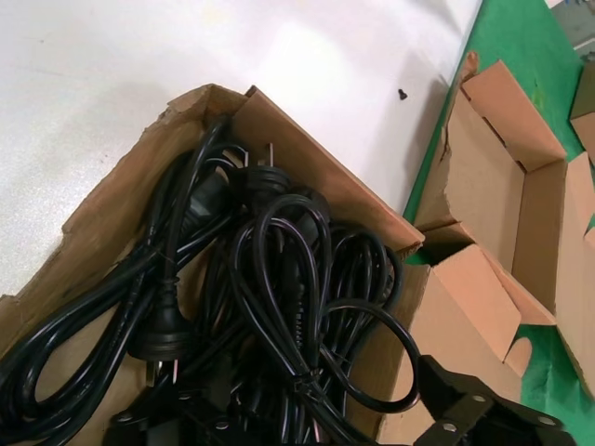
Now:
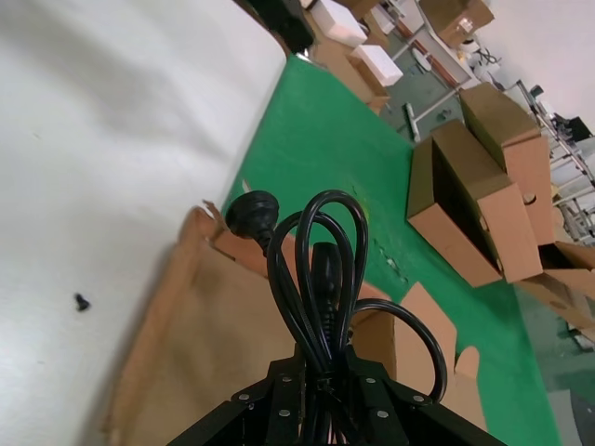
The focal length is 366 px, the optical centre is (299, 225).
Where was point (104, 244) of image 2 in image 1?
[407, 66]
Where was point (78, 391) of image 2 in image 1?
[403, 138]
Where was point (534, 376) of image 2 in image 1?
out of view
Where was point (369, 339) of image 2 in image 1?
[541, 180]
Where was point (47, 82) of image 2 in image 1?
out of view
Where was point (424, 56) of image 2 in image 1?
out of view
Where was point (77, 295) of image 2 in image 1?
[400, 90]
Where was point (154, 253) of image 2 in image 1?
[428, 81]
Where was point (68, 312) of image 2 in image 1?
[396, 97]
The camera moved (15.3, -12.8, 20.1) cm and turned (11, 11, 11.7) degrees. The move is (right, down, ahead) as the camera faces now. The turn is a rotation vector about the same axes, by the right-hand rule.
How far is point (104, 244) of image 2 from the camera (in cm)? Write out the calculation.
Match in image 1: (407, 66)
Lens distortion: small
Corrected for the turn = (407, 66) rotated by (-11, -11, -11.7) degrees = (306, 137)
Disparity in x = 306 − 104 = 202 px
Pixels from centre = 306 − 299 = 7 px
Depth = (focal length × move right − pixels from centre × move ahead) ÷ disparity = (366 × 15.3 − 7 × 20.1) ÷ 202 = (5599.8 − 140.7) ÷ 202 = 5459.1 ÷ 202 = 27.0 cm
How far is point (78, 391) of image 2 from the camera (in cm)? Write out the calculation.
Match in image 1: (403, 138)
Lens distortion: small
Corrected for the turn = (403, 138) rotated by (-11, -11, -11.7) degrees = (317, 200)
Disparity in x = 317 − 78 = 239 px
Pixels from centre = 317 − 299 = 18 px
Depth = (focal length × move right − pixels from centre × move ahead) ÷ disparity = (366 × 15.3 − 18 × 20.1) ÷ 239 = (5599.8 − 361.8) ÷ 239 = 5238 ÷ 239 = 21.9 cm
